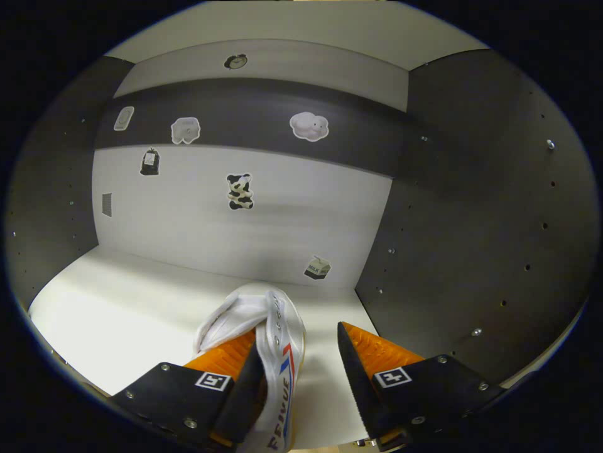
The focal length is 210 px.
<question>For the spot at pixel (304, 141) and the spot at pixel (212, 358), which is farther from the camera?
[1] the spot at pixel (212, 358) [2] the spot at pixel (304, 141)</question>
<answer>[2] the spot at pixel (304, 141)</answer>
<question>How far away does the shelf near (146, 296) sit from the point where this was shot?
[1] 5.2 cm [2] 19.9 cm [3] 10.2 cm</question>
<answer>[2] 19.9 cm</answer>
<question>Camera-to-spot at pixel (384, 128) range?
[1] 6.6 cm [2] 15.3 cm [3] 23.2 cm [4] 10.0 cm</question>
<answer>[3] 23.2 cm</answer>
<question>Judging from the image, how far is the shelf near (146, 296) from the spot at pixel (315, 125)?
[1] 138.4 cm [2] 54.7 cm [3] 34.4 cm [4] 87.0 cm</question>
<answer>[3] 34.4 cm</answer>
